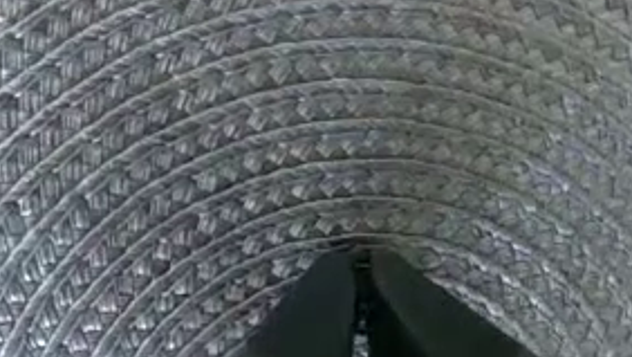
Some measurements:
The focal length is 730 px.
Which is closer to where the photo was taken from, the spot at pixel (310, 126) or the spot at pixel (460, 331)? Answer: The spot at pixel (460, 331)
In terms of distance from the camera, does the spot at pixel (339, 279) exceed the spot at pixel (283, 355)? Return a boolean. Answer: True
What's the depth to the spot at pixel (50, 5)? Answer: 105mm
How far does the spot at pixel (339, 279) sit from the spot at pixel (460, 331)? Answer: 20mm
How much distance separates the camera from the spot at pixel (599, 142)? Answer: 126mm
